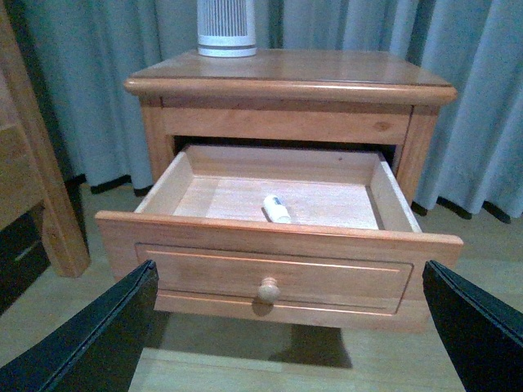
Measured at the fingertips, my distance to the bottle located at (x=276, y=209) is 13.6 inches.
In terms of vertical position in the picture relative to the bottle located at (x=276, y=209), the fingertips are further down.
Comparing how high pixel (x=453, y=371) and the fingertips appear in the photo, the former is lower.
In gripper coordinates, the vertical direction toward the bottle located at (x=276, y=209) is down.
